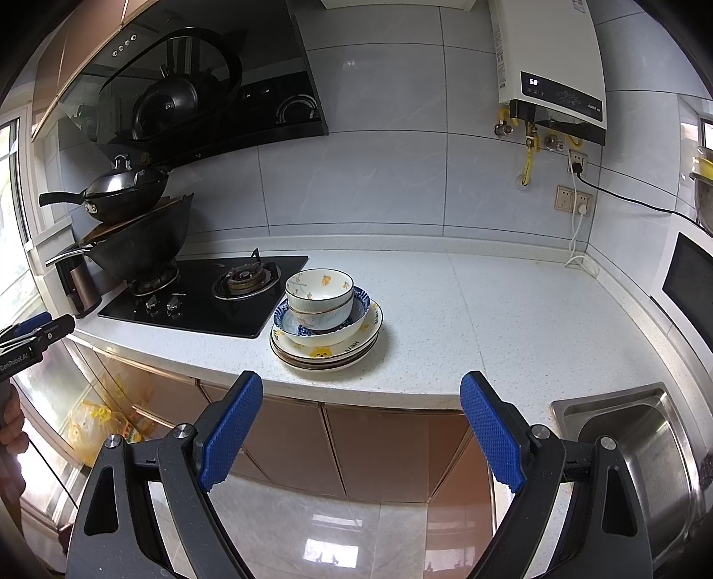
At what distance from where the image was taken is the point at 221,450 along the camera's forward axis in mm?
65

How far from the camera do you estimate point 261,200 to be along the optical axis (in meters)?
0.81

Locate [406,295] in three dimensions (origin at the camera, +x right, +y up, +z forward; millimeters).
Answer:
(111, 10, 622)

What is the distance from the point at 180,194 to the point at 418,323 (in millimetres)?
949

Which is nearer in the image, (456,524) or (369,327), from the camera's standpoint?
(369,327)

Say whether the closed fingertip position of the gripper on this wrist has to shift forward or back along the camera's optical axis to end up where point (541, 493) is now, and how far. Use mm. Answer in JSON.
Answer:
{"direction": "back", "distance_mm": 87}

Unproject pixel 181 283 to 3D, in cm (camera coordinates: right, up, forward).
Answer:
(-55.5, 5.2, 73.4)

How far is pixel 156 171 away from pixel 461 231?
93.7 cm

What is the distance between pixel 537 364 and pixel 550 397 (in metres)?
0.08

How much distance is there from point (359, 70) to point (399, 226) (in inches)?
19.58

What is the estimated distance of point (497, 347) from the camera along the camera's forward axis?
1.495 ft

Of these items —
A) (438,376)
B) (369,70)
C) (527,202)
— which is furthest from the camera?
(527,202)

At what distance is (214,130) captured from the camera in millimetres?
634

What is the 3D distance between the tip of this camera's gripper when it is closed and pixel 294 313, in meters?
0.31

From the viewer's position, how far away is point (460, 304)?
1.905 ft

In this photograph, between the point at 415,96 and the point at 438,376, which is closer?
the point at 438,376

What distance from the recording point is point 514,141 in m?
0.61

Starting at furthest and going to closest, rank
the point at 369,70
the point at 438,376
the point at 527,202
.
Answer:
the point at 527,202, the point at 369,70, the point at 438,376

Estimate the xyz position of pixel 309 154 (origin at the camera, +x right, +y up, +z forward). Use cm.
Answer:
(-14.2, 42.9, 72.2)

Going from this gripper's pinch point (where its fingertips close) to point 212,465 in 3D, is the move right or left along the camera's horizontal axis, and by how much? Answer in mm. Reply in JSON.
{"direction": "left", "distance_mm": 41}

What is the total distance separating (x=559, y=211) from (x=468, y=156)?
1.205 feet

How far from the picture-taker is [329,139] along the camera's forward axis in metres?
0.69

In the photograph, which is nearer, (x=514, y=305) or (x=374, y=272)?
(x=514, y=305)

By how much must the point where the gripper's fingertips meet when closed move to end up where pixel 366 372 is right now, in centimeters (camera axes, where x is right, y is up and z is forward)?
(1.3, -7.9, 30.1)

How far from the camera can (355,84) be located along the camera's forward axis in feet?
1.94

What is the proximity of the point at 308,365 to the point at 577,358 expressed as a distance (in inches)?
20.00

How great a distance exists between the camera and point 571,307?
544mm
